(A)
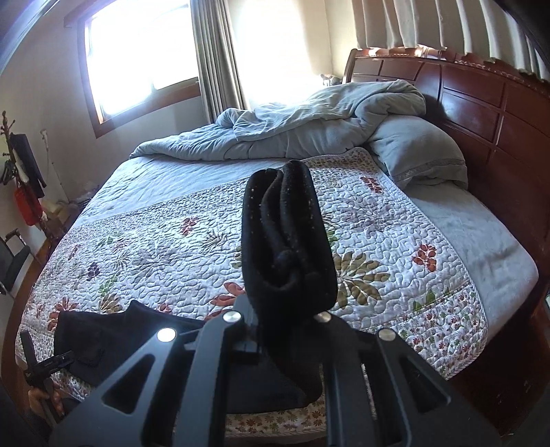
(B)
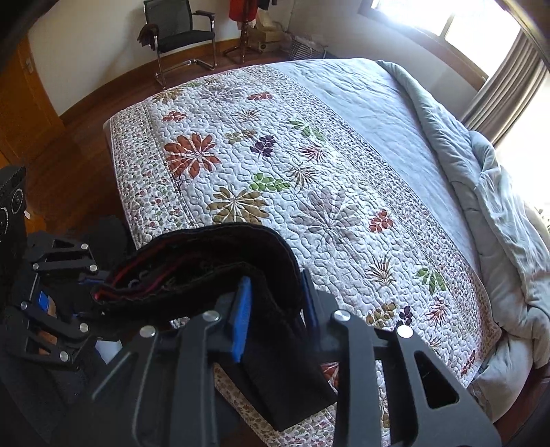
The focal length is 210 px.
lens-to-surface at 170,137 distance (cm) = 53
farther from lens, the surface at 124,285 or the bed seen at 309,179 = bed seen at 309,179
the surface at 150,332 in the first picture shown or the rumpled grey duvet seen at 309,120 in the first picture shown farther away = rumpled grey duvet seen at 309,120 in the first picture shown
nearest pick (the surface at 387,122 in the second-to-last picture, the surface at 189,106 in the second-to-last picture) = surface at 387,122 in the second-to-last picture
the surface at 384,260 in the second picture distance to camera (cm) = 47
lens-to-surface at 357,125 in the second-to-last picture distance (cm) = 69
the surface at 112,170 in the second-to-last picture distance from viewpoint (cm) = 183
